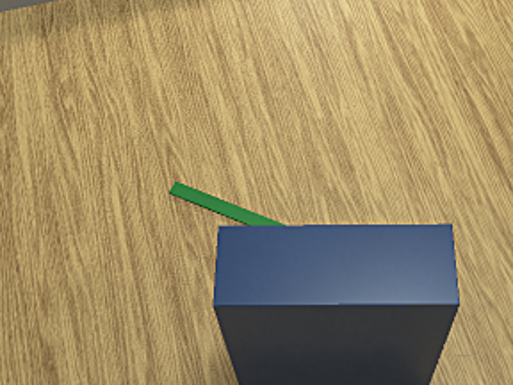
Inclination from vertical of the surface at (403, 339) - 0°
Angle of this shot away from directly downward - 31°
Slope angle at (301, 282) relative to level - 0°
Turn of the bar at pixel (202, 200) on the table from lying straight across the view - 27°
